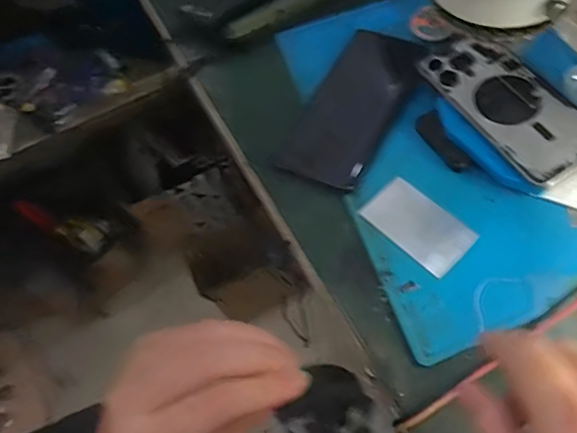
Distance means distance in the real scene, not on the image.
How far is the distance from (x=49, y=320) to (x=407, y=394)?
108.4cm

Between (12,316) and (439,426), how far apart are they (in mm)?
1130

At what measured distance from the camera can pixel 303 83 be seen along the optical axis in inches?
18.79

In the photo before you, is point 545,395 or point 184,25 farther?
point 184,25

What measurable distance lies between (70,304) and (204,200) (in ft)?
1.136

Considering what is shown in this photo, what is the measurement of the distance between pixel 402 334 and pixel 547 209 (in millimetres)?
142

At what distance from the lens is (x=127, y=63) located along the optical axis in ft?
2.864

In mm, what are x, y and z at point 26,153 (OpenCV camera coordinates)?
(-379, -100, 894)

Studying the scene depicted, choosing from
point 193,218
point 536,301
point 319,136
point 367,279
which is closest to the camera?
point 536,301

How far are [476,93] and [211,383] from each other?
28.3 centimetres

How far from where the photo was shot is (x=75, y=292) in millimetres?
1271

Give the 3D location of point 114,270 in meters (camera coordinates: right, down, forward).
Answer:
(-0.356, 0.108, 1.275)

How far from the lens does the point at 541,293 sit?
1.124ft

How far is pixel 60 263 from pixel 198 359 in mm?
1066

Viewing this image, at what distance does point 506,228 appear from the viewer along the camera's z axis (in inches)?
14.88

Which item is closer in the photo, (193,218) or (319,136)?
(319,136)

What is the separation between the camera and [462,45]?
43.3cm

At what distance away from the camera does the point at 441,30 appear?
0.473m

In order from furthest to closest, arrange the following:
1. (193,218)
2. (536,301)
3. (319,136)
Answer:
(193,218) → (319,136) → (536,301)

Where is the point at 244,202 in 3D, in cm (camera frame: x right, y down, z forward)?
(-8.6, -3.4, 122.8)

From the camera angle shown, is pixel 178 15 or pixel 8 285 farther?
pixel 8 285

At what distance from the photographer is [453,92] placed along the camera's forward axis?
0.412 metres

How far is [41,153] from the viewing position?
3.024 ft
